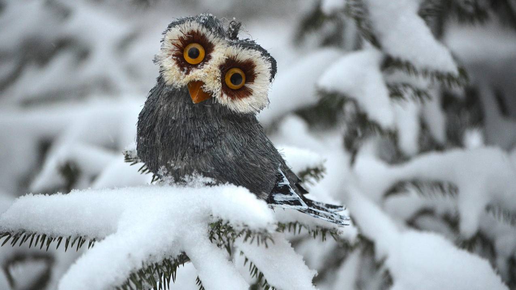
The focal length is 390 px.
How wide is the owl figurine from the gripper's point of view?
My estimate is 3.9 inches.
